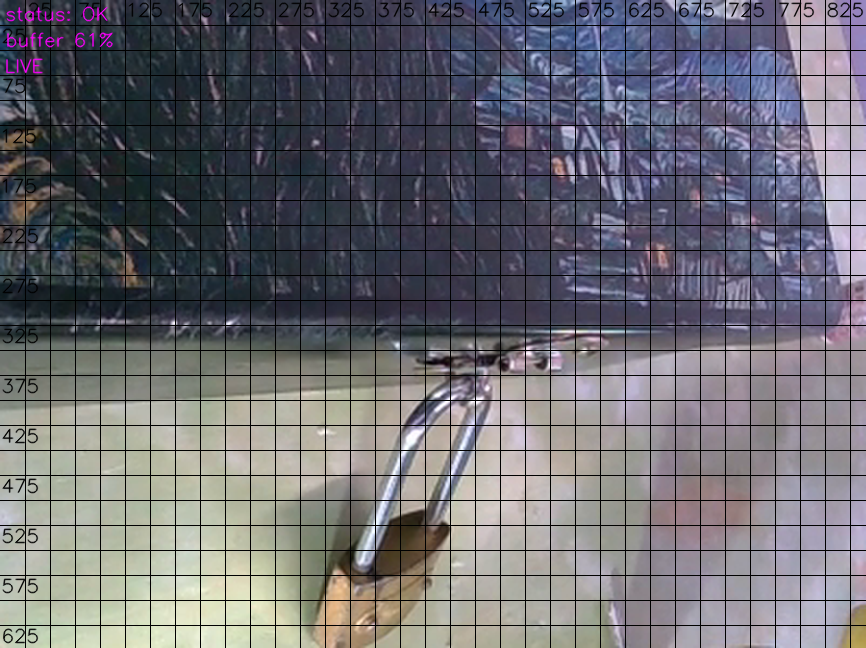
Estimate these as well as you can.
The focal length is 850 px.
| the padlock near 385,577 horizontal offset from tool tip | Left by 0.007 m. |
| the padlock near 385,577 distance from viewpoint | 0.176 m. |
